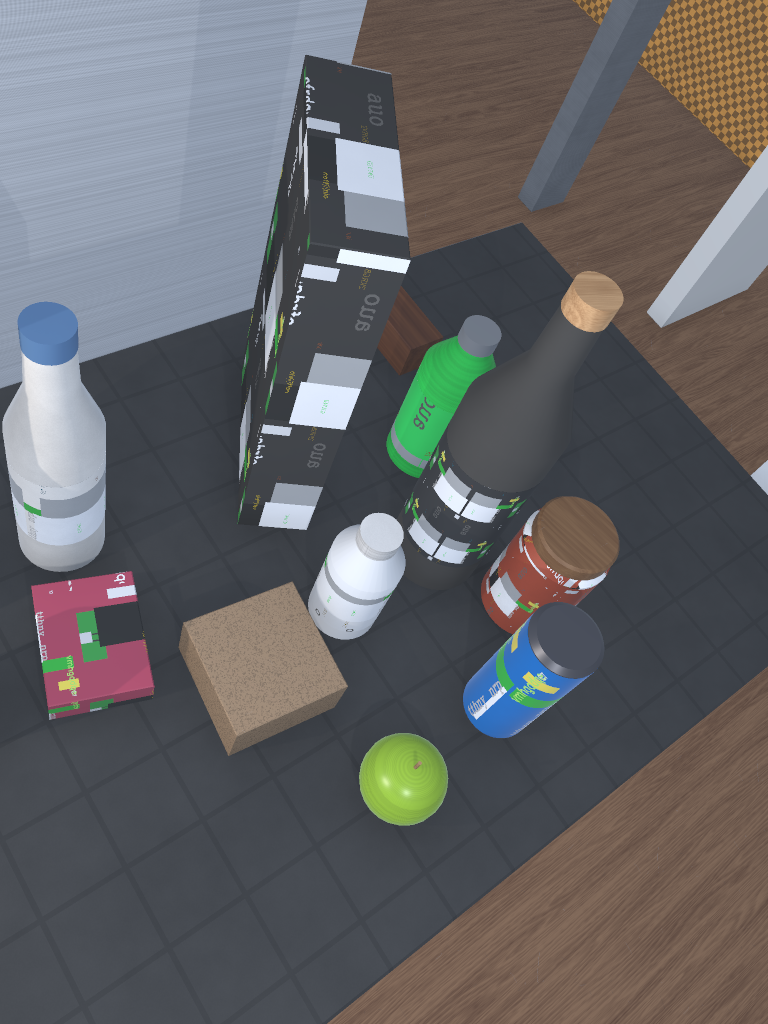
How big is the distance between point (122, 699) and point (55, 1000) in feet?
0.583

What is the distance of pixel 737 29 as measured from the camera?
2.837 meters

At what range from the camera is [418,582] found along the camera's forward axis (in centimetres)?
72.0

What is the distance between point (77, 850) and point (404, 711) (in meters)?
0.240

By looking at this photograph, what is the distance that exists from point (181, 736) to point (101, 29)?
2.357 feet

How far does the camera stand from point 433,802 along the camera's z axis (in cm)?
58.8

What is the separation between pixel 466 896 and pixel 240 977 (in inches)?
6.19

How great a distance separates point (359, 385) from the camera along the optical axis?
1.865 feet

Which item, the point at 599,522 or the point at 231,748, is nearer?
the point at 231,748

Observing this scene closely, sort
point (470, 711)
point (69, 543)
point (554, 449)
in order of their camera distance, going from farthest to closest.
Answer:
1. point (470, 711)
2. point (69, 543)
3. point (554, 449)

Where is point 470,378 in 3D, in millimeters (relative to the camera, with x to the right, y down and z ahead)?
(66, -101, 681)

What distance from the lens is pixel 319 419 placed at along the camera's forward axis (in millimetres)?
597

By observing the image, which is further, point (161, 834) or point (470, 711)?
point (470, 711)

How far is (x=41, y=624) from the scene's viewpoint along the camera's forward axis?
1.966 ft

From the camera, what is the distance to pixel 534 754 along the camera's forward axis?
67.4 cm

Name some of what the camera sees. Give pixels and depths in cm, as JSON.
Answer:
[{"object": "bottle", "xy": [440, 392], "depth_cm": 68.9}]

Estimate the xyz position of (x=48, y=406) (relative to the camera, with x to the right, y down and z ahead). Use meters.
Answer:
(-0.190, -0.060, 0.509)

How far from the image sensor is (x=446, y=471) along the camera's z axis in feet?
2.027
